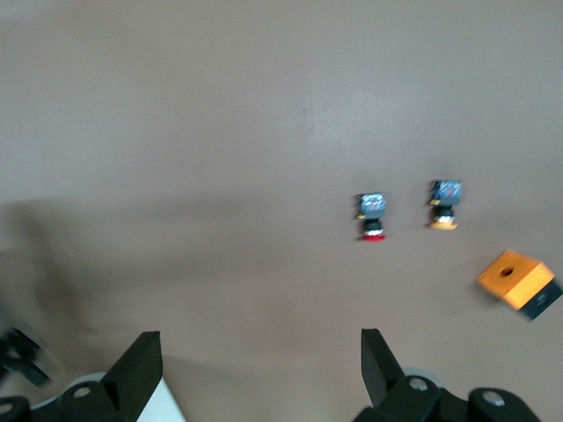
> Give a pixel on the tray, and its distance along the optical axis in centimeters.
I'd need a view that shows the tray, and this one doesn't.
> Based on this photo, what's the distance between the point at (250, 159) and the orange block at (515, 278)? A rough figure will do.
46 cm
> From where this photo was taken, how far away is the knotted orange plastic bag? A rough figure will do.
I don't see the knotted orange plastic bag anywhere in the frame.
